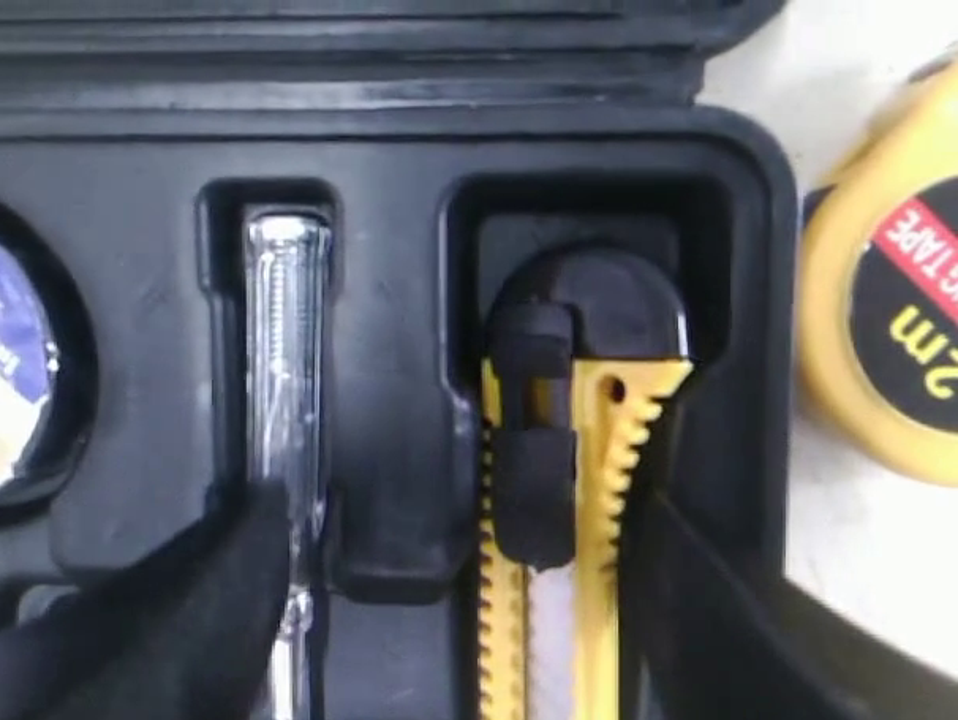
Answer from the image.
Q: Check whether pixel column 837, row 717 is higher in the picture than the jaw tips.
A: No.
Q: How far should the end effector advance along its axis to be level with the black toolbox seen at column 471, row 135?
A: Something like 2.2 centimetres.
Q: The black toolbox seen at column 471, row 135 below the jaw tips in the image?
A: No.
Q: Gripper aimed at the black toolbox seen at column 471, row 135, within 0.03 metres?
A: no
